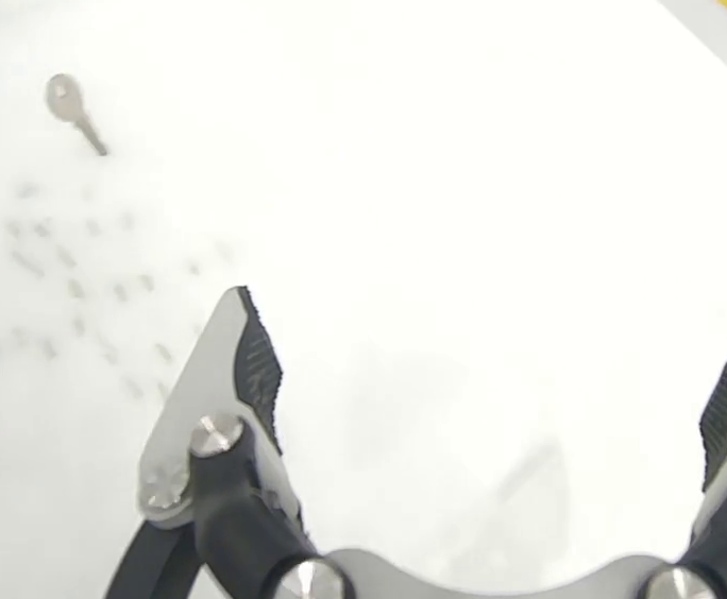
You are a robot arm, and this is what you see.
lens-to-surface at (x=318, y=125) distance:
26 cm
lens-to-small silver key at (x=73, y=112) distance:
23 cm
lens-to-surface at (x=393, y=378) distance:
22 cm
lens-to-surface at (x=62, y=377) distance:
21 cm
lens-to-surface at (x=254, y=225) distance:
24 cm
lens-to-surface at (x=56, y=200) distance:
24 cm
